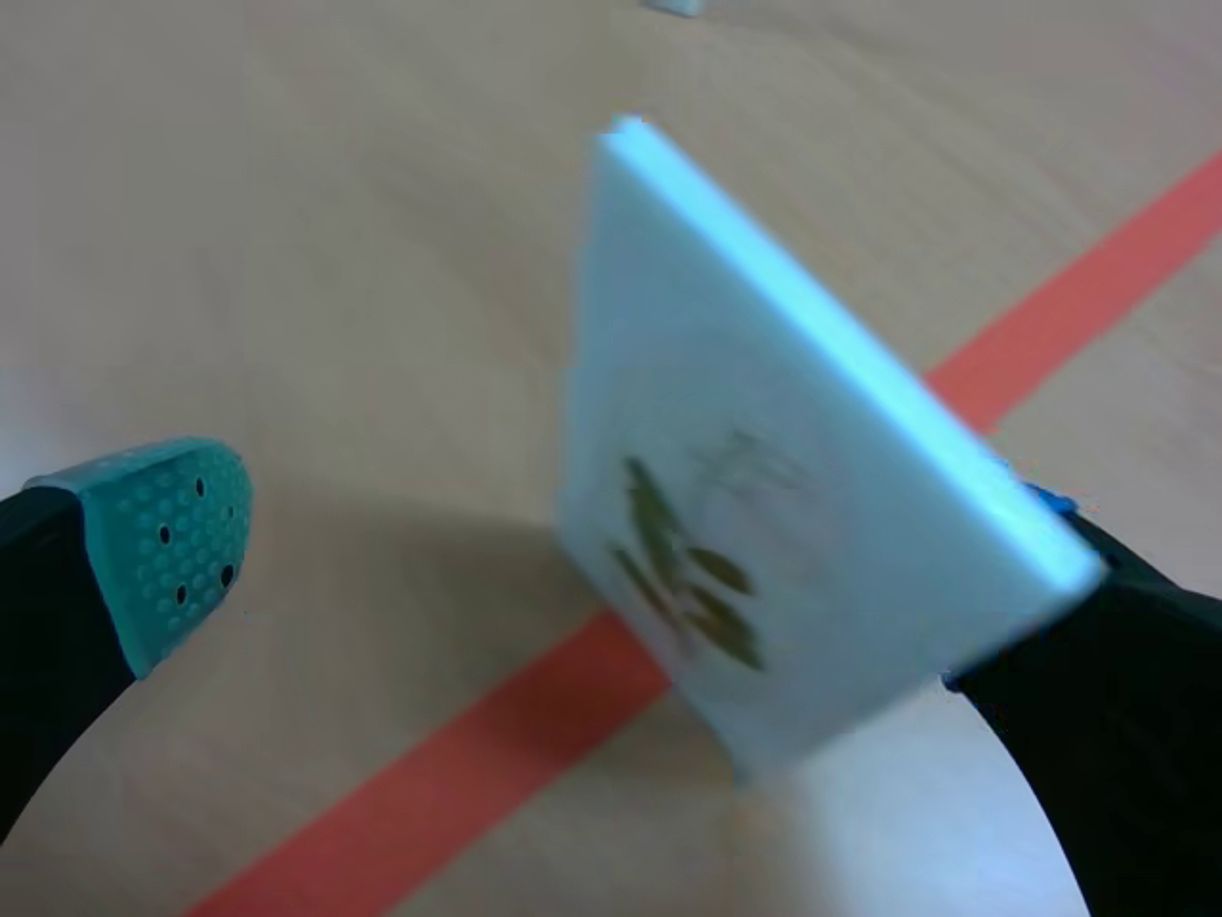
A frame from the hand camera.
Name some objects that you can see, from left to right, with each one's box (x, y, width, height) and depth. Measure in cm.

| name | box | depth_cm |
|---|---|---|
| light blue object | [25, 437, 227, 241] | 9.2 |
| light blue object | [559, 118, 545, 658] | 8.2 |

